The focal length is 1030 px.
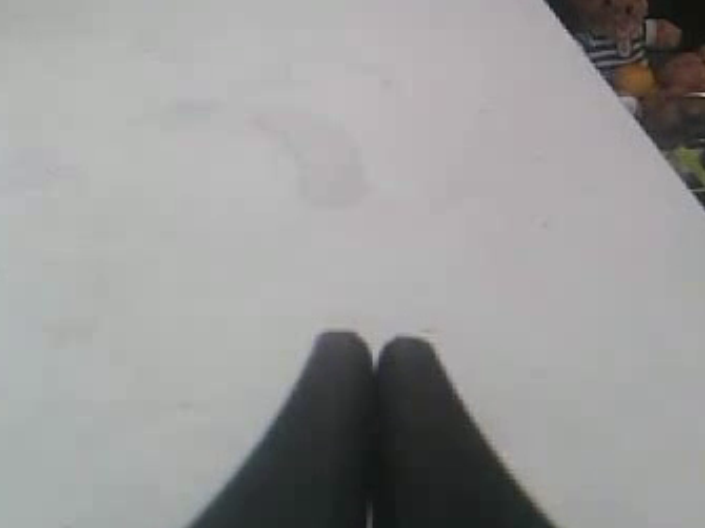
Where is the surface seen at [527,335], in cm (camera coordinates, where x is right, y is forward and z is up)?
(5.7, 34.4, -2.3)

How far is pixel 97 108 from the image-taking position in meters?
0.410

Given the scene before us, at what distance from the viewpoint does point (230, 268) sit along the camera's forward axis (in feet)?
1.162

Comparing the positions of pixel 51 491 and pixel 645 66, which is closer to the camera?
pixel 51 491

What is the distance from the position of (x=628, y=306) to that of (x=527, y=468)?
81 mm

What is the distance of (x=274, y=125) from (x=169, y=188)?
5.6 cm

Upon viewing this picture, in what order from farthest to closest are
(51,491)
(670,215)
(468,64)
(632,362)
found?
(468,64) > (670,215) > (632,362) > (51,491)

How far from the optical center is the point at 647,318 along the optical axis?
355 millimetres

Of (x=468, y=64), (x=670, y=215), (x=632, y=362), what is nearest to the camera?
(x=632, y=362)

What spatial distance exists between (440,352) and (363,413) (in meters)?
0.239

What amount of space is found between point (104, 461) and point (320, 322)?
0.080 meters

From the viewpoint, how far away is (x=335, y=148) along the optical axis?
16.00 inches

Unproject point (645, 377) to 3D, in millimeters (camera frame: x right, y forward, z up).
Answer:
(93, 336, -36)

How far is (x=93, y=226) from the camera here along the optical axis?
1.187ft

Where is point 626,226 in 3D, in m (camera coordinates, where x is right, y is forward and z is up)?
(0.103, 0.389, 0.014)

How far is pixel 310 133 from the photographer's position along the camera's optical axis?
0.411m

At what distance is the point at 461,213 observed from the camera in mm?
385

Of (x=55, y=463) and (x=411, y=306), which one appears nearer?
(x=55, y=463)

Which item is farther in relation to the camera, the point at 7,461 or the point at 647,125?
the point at 647,125

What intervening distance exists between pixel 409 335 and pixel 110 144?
14.2 centimetres

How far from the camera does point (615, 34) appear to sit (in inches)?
59.84

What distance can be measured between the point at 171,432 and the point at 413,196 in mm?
133

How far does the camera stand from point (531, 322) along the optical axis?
349 mm
